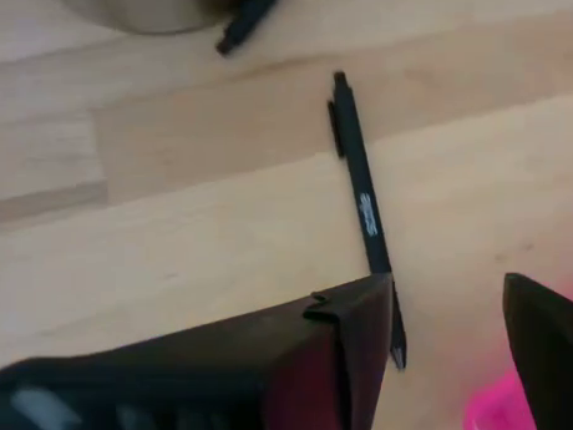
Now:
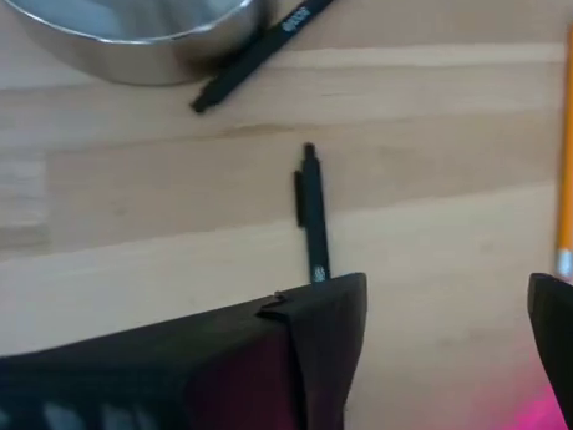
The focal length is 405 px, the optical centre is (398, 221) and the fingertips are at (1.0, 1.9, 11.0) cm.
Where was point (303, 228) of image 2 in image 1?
[344, 158]
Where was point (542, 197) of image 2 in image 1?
out of view
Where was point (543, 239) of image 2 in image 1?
out of view
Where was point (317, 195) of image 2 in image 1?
[353, 123]
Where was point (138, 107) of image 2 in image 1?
[167, 57]
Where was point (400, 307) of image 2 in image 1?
[448, 226]
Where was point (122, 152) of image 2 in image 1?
[159, 103]
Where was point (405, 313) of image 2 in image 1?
[454, 232]
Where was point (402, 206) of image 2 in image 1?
[441, 125]
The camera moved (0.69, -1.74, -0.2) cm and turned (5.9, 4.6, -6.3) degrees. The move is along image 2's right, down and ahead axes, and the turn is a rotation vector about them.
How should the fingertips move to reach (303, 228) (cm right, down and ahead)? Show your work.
Same point in image 1: (344, 158)
Lens distortion: small
Corrected for the turn = (344, 158) rotated by (-5.9, -4.6, 6.3) degrees = (316, 192)
Shift in y = 192 - 228 = -36 px
Pixels from centre = 192 - 221 = -29 px
Depth = (focal length · move down - pixels from centre · move ahead) / shift = (405 · (-1.74) - (-29) · (-0.2)) / (-36) = (-704.7 - 5.8) / (-36) = -710.5 / (-36) = 19.7 cm
Right of the camera = (x - centre x) · depth / focal length = (303 - 398) · 19.7 / 405 = -4.6 cm
Down from the camera = (y - centre y) · depth / focal length = (228 - 221) · 19.7 / 405 = 0.3 cm
From the fingertips = (right, down, depth) - fingertips = (-4.6, 0.3, 19.7) - (1.0, 1.9, 11.0) = (-5.6, -1.6, 8.7) cm
Between the fingers? no
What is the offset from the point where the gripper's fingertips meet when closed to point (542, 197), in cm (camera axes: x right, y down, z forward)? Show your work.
Same point in image 1: out of view, so can't triangulate
Depth by eye ≈ 23.6 cm
Right of the camera = (x - centre x) · depth / focal length = (542 - 398) · 23.6 / 405 = 8.4 cm
Down from the camera = (y - centre y) · depth / focal length = (197 - 221) · 23.6 / 405 = -1.4 cm
From the fingertips = (right, down, depth) - fingertips = (8.4, -1.4, 23.6) - (1.0, 1.9, 11.0) = (7.4, -3.3, 12.6) cm
Between the fingers? no
